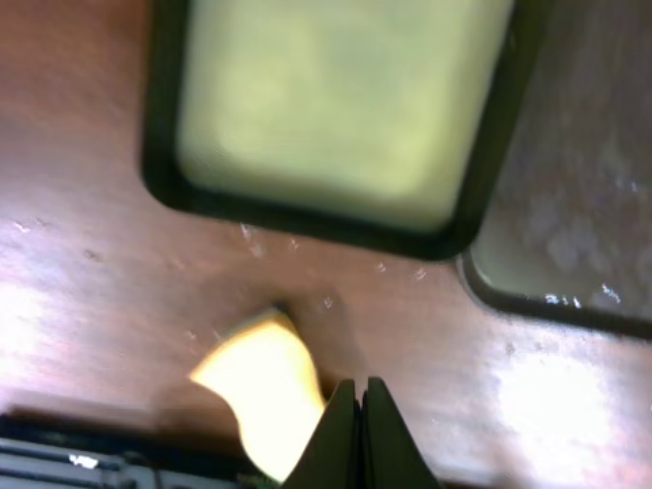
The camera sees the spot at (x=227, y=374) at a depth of 309 mm.
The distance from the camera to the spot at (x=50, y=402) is 335 mm.
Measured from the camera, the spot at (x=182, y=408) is 333 mm away.
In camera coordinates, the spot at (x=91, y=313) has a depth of 311 mm.
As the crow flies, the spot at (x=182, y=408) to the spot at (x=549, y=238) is 287 mm.
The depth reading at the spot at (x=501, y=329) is 305 mm.
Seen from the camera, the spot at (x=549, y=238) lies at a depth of 281 mm.
